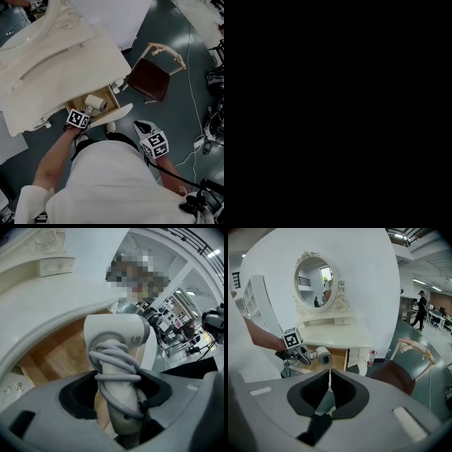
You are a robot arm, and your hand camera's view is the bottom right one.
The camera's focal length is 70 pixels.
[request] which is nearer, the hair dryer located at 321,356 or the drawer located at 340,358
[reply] The hair dryer.
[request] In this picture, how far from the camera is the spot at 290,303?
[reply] I'd say 71.1 cm.
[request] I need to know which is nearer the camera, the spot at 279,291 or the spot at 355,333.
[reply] The spot at 355,333 is the nearer one.
